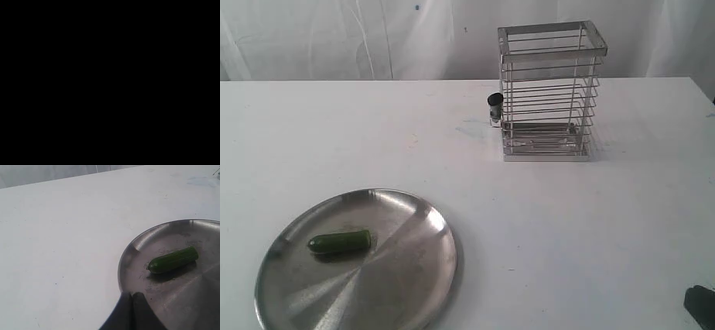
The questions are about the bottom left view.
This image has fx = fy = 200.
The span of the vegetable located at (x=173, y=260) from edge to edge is 0.027 meters.
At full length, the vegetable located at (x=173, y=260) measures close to 0.087 meters.
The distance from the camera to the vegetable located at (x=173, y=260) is 0.305 meters.
